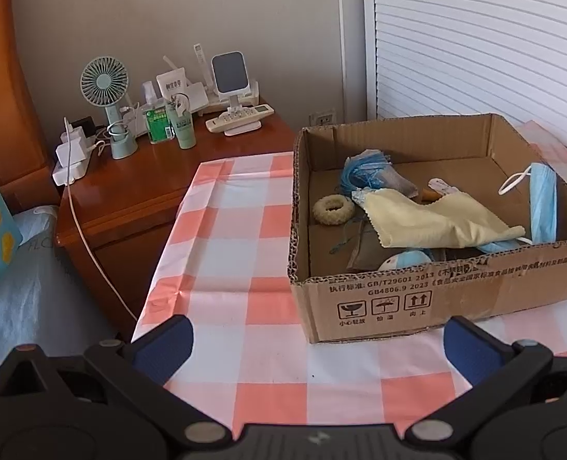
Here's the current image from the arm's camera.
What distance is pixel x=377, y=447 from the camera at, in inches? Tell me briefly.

From where the picture was taken, pixel x=377, y=447 is about 2.2 inches away.

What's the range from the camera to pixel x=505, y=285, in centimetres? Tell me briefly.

The depth of pixel x=505, y=285 is 25.4 centimetres.

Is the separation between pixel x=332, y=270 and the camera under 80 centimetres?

yes

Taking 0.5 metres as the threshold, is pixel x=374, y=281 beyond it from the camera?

no

